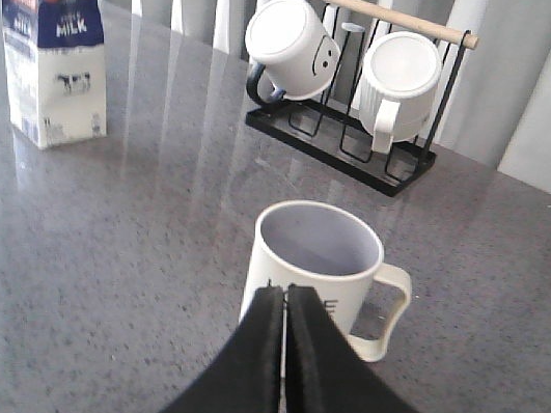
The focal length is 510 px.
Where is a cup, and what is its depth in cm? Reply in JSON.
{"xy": [312, 244], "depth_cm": 36.9}
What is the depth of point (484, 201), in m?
0.608
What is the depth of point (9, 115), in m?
0.550
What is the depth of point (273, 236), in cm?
34.8
